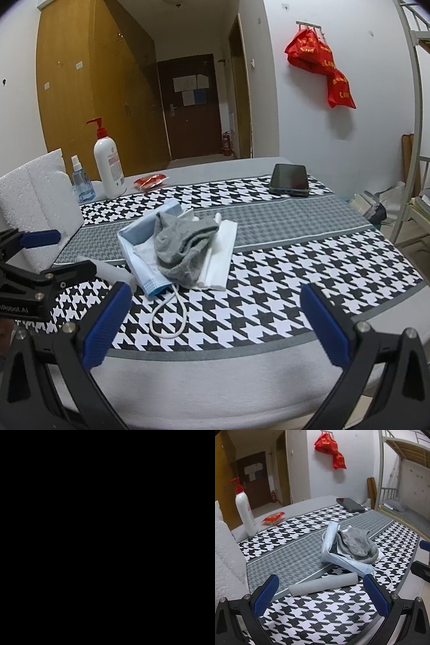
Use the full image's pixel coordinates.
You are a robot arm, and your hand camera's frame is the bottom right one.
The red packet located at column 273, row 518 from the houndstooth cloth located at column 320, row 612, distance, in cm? 31.3 centimeters.
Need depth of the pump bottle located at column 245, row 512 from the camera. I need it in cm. 22.9 centimeters.
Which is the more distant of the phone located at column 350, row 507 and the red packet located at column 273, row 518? The phone.
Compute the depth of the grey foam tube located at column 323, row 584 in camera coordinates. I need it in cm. 14.0 centimeters.
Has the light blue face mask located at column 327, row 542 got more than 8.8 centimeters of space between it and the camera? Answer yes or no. Yes.
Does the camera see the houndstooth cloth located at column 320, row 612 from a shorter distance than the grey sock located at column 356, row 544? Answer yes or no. Yes.
